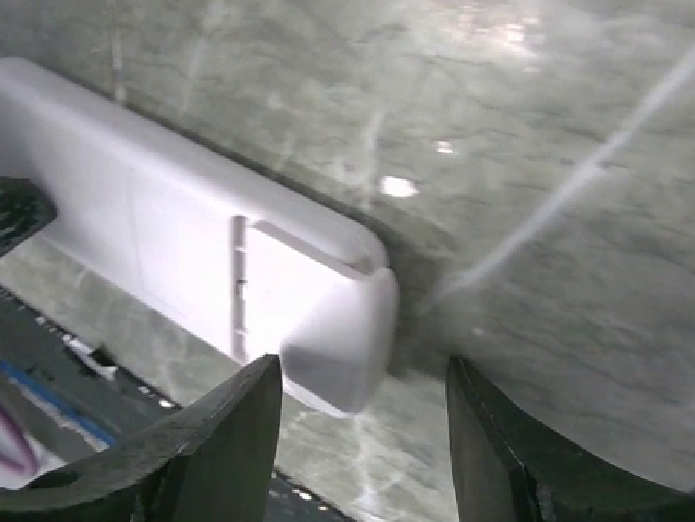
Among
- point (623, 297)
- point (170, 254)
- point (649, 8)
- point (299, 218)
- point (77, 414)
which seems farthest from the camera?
point (77, 414)

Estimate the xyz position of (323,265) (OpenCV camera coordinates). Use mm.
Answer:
(-5, 1, 130)

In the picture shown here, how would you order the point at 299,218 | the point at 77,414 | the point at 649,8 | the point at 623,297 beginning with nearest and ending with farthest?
the point at 649,8, the point at 623,297, the point at 299,218, the point at 77,414

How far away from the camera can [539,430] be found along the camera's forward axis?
0.093 meters

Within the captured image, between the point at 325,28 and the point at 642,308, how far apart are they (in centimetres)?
8.3

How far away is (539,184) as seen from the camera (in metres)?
0.113

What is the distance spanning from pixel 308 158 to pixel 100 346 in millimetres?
157

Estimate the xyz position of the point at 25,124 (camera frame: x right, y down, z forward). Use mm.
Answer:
(-86, -36, 167)

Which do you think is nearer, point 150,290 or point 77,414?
point 150,290

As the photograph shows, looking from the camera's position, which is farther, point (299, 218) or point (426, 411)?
point (426, 411)

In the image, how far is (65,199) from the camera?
0.174 m

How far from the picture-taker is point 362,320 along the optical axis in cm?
13.2

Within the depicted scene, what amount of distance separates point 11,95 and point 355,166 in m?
0.098

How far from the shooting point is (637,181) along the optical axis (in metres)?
0.102

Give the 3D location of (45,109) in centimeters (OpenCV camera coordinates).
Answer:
(-7.7, -3.8, 16.0)

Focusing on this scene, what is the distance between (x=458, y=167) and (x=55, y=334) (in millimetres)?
216

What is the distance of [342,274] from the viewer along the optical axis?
129mm

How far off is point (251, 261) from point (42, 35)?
93 millimetres

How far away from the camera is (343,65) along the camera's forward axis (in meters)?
0.124

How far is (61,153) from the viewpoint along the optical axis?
0.164 m

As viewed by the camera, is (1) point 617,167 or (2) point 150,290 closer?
(1) point 617,167

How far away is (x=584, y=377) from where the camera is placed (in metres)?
0.128
